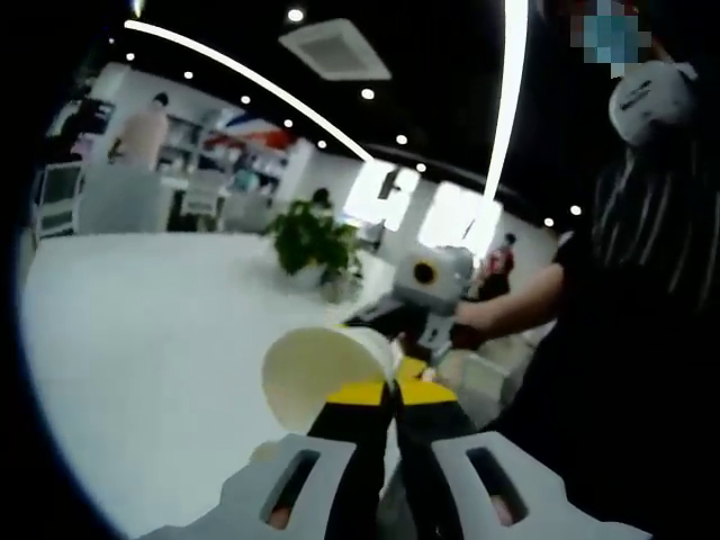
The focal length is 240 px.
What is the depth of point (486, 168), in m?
4.072
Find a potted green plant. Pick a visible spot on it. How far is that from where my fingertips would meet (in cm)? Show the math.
Where the fingertips would meet: pixel (380, 369), depth ≈ 12.4 cm
Potted green plant: pixel (309, 242), depth ≈ 74.3 cm
Ahead = object depth − fingertip depth = 74.3 − 12.4 = 61.9 cm
Right of the fingertips ≈ -24.2 cm
Down from the fingertips ≈ -16.2 cm
Total distance = √(ahead² + right² + down²) = √(61.9² + (-24.2)² + (-16.2)²) = 68.4 cm
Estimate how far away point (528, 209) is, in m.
4.814
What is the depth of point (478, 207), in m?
5.199
